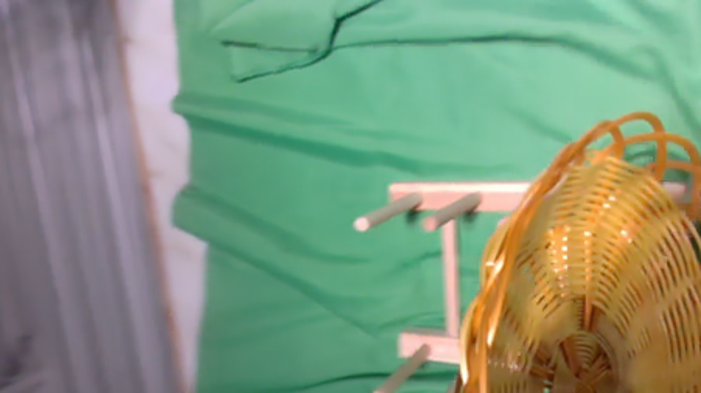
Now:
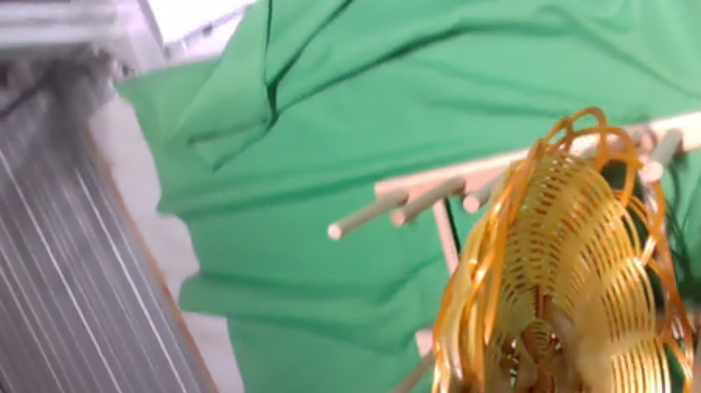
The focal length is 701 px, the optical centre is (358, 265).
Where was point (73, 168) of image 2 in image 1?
[83, 29]
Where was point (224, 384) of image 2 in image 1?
[180, 300]
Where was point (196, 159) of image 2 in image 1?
[224, 62]
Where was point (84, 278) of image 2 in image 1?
[56, 146]
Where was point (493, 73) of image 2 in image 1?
[570, 93]
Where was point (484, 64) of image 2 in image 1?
[565, 81]
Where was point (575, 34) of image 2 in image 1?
[664, 86]
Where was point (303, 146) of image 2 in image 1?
[350, 95]
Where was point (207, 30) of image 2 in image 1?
out of view
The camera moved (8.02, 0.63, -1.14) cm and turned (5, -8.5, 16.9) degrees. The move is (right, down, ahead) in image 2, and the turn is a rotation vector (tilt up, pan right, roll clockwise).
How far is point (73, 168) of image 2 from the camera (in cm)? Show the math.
Match in image 1: (83, 29)
Lens distortion: small
Without the rotation = (83, 29) rotated by (-5, 8.5, -16.9) degrees = (157, 173)
Shift in x = 157 - 73 = 84 px
Pixels from centre = 157 - 358 = -201 px
Depth = (focal length * move right - pixels from centre * move ahead) / shift = (701 * 8.02 - (-201) * (-1.14)) / 84 = (5622.02 - 229.14) / 84 = 5392.88 / 84 = 64.2 cm
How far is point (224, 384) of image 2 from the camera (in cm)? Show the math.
Match in image 1: (180, 300)
Lens distortion: small
Without the rotation = (180, 300) rotated by (-5, 8.5, -16.9) degrees = (311, 394)
Shift in x = 311 - 224 = 87 px
Pixels from centre = 311 - 358 = -47 px
Depth = (focal length * move right - pixels from centre * move ahead) / shift = (701 * 8.02 - (-47) * (-1.14)) / 87 = (5622.02 - 53.58) / 87 = 5568.44 / 87 = 64.0 cm
